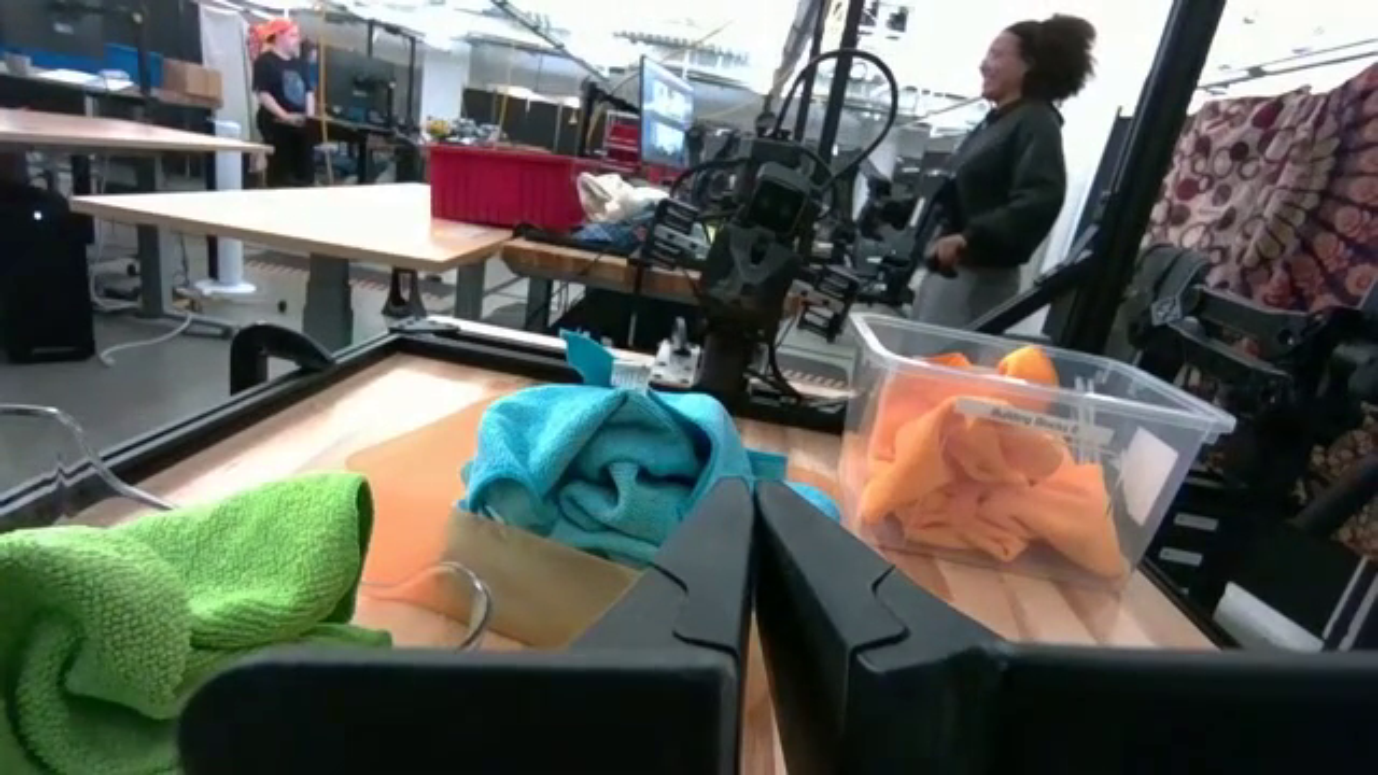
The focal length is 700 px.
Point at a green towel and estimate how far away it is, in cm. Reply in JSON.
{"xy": [141, 601], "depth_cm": 16.4}
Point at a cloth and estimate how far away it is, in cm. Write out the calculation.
Pixel: (982, 487)
Edge pixels: (866, 450), (1104, 488)
Span in pixels = sqrt((1104 - 866)^2 + (488 - 450)^2) = 241 px
Real span: about 17.4 cm
Distance = focal length * real span / span in pixels = 700 * 17.4 / 241 = 50.5 cm
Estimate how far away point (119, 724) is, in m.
0.177
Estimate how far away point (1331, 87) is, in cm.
235.6
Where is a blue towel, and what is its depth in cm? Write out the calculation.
Pixel: (599, 461)
Edge pixels: (617, 559), (630, 390)
Span in pixels = sqrt((630 - 617)^2 + (559 - 390)^2) = 169 px
Real span: about 8.4 cm
Distance = focal length * real span / span in pixels = 700 * 8.4 / 169 = 34.8 cm
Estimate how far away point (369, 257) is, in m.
1.417
